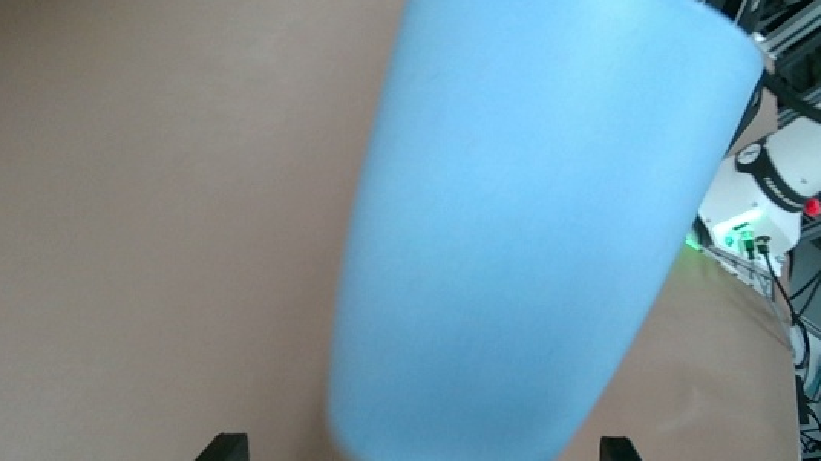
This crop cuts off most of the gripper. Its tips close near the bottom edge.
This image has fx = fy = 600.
**Question:** to reach the cup at (536, 218) the gripper should move how much each direction in its frame
No need to be exact.
**Answer:** 0.03 meters right, then 0.06 meters up, then 0.01 meters back

